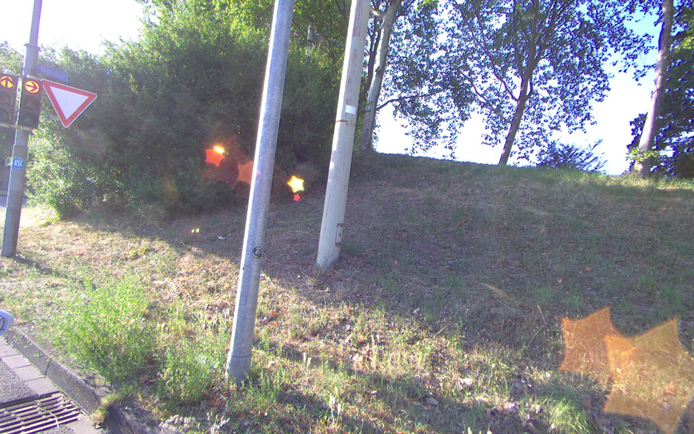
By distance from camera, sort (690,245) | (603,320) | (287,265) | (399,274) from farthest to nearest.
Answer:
(690,245) > (287,265) > (399,274) > (603,320)

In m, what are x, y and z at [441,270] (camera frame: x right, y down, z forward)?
(1.46, 0.66, 5.60)

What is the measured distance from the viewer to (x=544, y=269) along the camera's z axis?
562 cm

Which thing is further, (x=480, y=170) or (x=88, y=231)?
(x=480, y=170)

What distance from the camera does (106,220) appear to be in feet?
31.2

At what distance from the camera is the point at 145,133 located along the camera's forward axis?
8.56m

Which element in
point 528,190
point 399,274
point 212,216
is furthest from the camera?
point 528,190

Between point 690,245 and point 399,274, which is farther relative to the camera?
point 690,245

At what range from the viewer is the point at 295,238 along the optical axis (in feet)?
22.3

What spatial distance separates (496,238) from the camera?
22.9ft

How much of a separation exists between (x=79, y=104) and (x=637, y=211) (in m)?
11.6

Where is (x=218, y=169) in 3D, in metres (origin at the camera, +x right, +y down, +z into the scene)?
(-3.32, -1.40, 9.14)

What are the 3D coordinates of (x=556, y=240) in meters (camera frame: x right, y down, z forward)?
(3.92, 0.26, 6.74)

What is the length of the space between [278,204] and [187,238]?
2.66 m

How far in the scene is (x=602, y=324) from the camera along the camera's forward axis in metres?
4.00

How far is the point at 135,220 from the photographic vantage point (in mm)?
8992

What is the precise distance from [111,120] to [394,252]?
8117mm

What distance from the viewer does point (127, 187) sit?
331 inches

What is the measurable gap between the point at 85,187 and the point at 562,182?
13.0 metres

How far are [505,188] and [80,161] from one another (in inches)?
437

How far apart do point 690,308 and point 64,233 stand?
11.7 meters

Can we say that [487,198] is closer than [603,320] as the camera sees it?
No

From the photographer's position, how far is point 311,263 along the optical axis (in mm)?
5847
